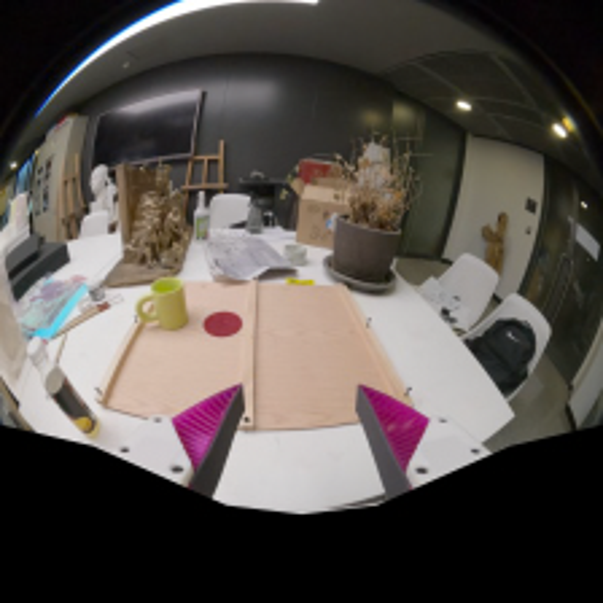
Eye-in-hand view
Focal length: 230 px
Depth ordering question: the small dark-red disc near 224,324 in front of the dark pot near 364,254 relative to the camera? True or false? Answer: True.
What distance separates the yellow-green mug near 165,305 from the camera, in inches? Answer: About 16.9 inches.
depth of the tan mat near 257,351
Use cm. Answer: About 45.9 centimeters.
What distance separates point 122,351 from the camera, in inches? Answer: About 14.1 inches.
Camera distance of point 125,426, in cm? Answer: About 24.8 centimeters.
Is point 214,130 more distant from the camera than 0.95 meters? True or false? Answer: True.
